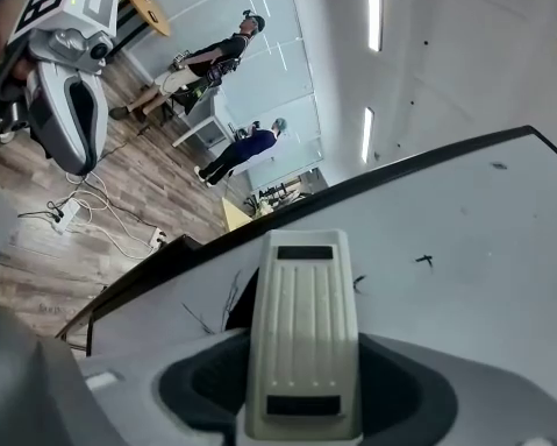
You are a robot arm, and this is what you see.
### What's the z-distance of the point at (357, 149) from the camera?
4649 mm

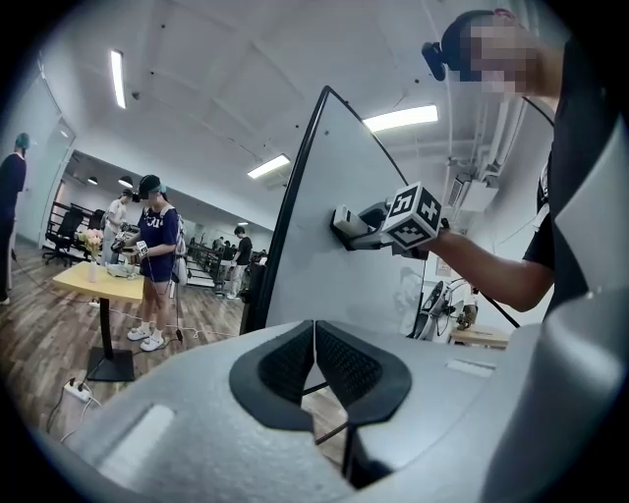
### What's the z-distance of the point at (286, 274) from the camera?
272 mm

